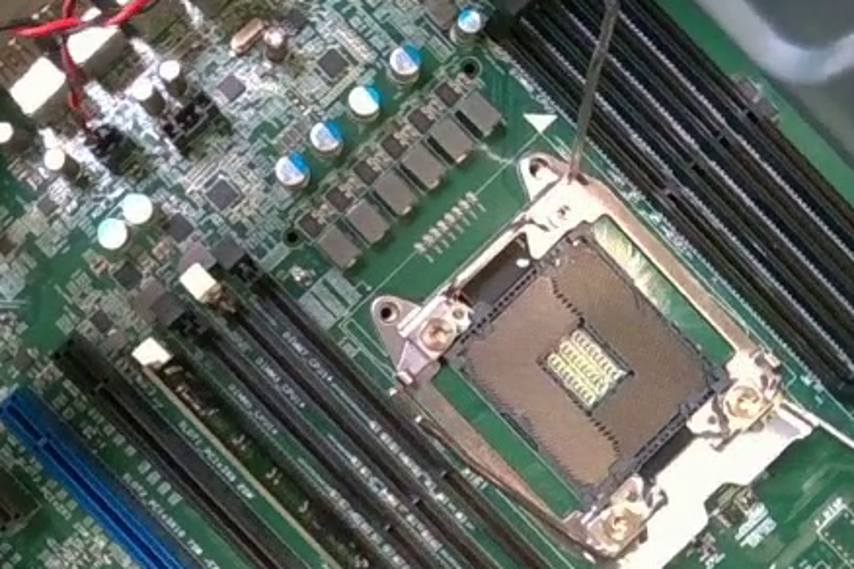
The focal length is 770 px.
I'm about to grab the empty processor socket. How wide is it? Approx. 6.9 cm
